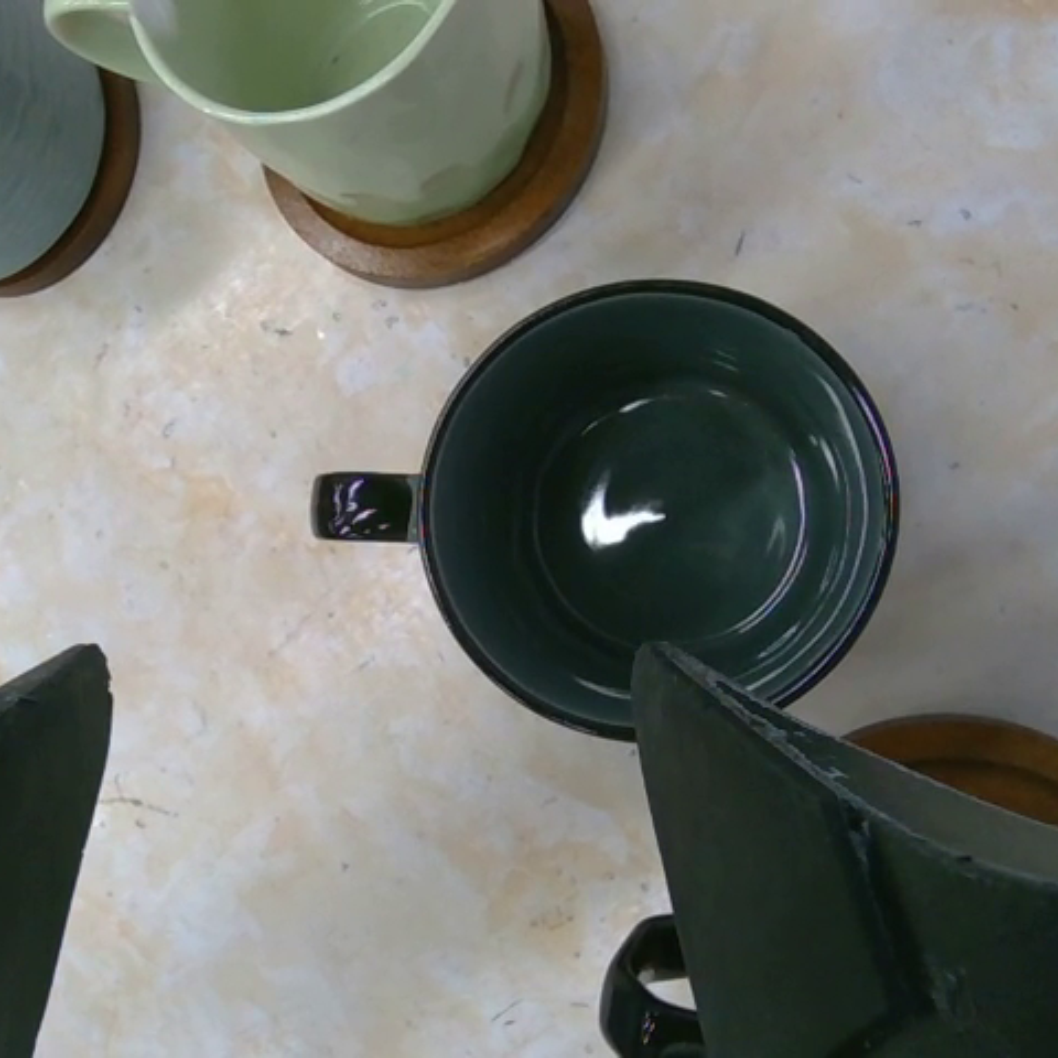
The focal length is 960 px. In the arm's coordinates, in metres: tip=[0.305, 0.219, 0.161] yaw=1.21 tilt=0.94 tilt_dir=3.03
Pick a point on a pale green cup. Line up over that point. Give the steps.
Pale green cup: at (378, 93)
Spot straight below the gripper: (448, 643)
Error right in the picture ≈ -0.016 m
Error up in the picture ≈ 0.116 m
Picture right, in the arm's axes = (cos(yaw), sin(yaw)) = (cos(1.21), sin(1.21)) = (0.353, 0.936)
Picture up, in the arm's axes = (-sin(yaw), cos(yaw)) = (-0.936, 0.353)
Move = error right * picture right + error up * picture up = -0.016 * (0.353, 0.936) + 0.116 * (-0.936, 0.353) = (-0.114, 0.026) m
New position = tip + move = (0.305, 0.219) + (-0.114, 0.026) = (0.191, 0.245) m
Distance to move = sqrt((-0.114)^2 + 0.026^2) = 0.117 m
Lined up before moving (within 0.02 m)? 0.117 >= 0.02, so no
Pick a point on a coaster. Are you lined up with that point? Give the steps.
Coaster: at (1001, 761)
Spot straight below the gripper: (448, 643)
Error right in the picture ≈ 0.122 m
Error up in the picture ≈ -0.032 m
Picture right, in the arm's axes = (cos(yaw), sin(yaw)) = (cos(1.21), sin(1.21)) = (0.353, 0.936)
Picture up, in the arm's axes = (-sin(yaw), cos(yaw)) = (-0.936, 0.353)
Move = error right * picture right + error up * picture up = 0.122 * (0.353, 0.936) + (-0.032) * (-0.936, 0.353) = (0.073, 0.103) m
New position = tip + move = (0.305, 0.219) + (0.073, 0.103) = (0.378, 0.322) m
Distance to move = sqrt(0.073^2 + 0.103^2) = 0.126 m
Lined up (within 0.02 m)? 0.126 >= 0.02, so no
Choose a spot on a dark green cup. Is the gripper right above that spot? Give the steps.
Dark green cup: at (651, 501)
Spot straight below the gripper: (448, 643)
Error right in the picture ≈ 0.036 m
Error up in the picture ≈ 0.034 m
Picture right, in the arm's axes = (cos(yaw), sin(yaw)) = (cos(1.21), sin(1.21)) = (0.353, 0.936)
Picture up, in the arm's axes = (-sin(yaw), cos(yaw)) = (-0.936, 0.353)
Move = error right * picture right + error up * picture up = 0.036 * (0.353, 0.936) + 0.034 * (-0.936, 0.353) = (-0.019, 0.046) m
New position = tip + move = (0.305, 0.219) + (-0.019, 0.046) = (0.286, 0.265) m
Distance to move = sqrt((-0.019)^2 + 0.046^2) = 0.050 m
Lined up (within 0.02 m)? 0.050 >= 0.02, so no
